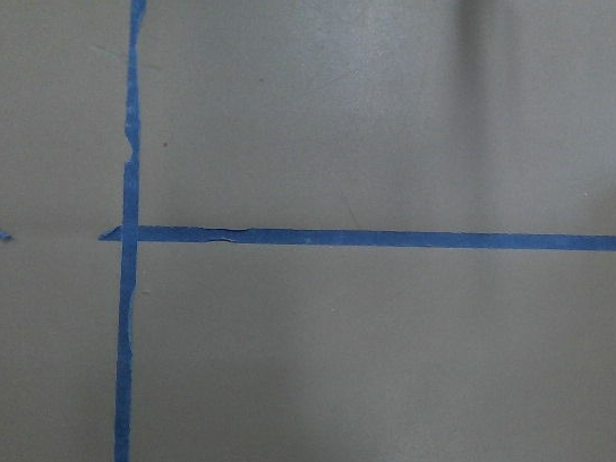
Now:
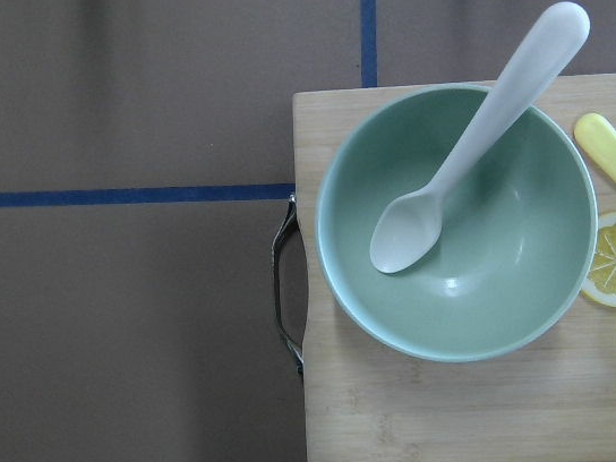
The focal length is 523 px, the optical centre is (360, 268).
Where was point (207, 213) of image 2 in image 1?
[579, 262]
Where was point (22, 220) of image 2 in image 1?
[384, 260]
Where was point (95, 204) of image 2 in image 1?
[464, 247]
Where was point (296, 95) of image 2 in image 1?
out of view
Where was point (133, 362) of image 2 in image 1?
[496, 412]
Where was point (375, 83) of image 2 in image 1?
out of view
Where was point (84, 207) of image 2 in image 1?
[452, 250]
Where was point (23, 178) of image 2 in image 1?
[388, 216]
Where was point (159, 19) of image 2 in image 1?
[537, 67]
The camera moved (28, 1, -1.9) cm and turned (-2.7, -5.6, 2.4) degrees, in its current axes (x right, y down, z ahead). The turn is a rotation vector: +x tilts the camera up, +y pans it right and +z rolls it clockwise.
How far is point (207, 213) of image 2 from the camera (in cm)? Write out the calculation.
In image 1: (579, 262)
Lens distortion: small
Corrected for the turn = (579, 262) rotated by (2.7, 5.6, -2.4) degrees = (641, 226)
Shift in x = 641 − 207 = 434 px
Pixels from centre = 641 − 360 = 281 px
Depth = (focal length × move right − pixels from centre × move ahead) / shift = (523 × 28 − 281 × (-1.9)) / 434 = (14644 − (-533.9)) / 434 = 15177.9 / 434 = 35.0 cm
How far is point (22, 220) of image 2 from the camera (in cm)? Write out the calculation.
In image 1: (384, 260)
Lens distortion: small
Corrected for the turn = (384, 260) rotated by (2.7, 5.6, -2.4) degrees = (435, 233)
Shift in x = 435 − 22 = 413 px
Pixels from centre = 435 − 360 = 75 px
Depth = (focal length × move right − pixels from centre × move ahead) / shift = (523 × 28 − 75 × (-1.9)) / 413 = (14644 − (-142.5)) / 413 = 14786.5 / 413 = 35.8 cm
